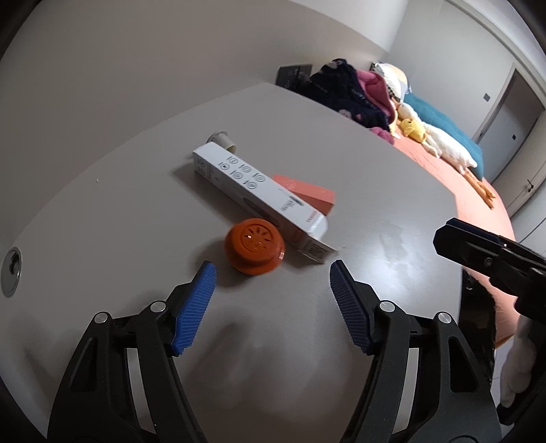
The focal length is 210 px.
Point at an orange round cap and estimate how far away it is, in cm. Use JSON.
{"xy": [255, 249], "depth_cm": 14.2}
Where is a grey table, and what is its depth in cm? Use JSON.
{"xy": [375, 177], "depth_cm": 27.5}
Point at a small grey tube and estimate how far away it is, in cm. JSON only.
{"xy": [223, 140], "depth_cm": 21.5}
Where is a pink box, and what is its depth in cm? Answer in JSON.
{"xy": [309, 194], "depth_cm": 20.0}
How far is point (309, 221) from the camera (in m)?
0.171
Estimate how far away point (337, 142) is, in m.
0.308
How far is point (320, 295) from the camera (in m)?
0.163
